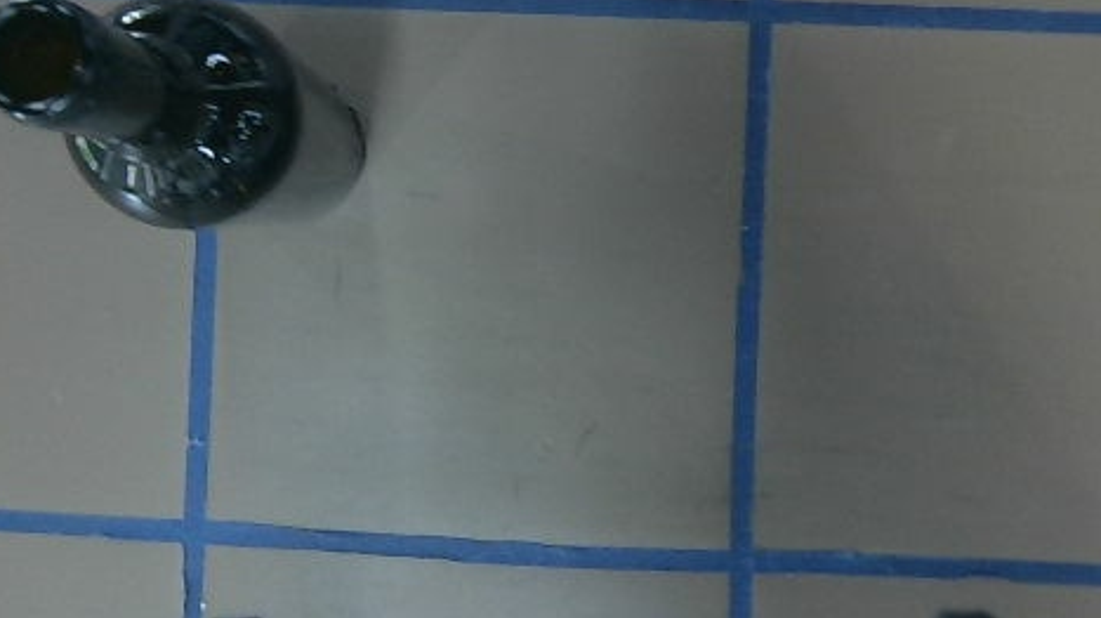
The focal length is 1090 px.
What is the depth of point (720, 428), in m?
0.479
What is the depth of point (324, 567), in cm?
48.4
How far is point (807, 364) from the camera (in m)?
0.478
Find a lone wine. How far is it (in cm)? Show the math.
Pixel: (206, 116)
Edges: (92, 190), (246, 11)
Size in the image = √((246 − 92)² + (190 − 11)²) = 236 px
True size ≈ 7.1 cm
Depth = focal length × true size ÷ size in the image = 1090 × 7.1 ÷ 236 = 32.8 cm
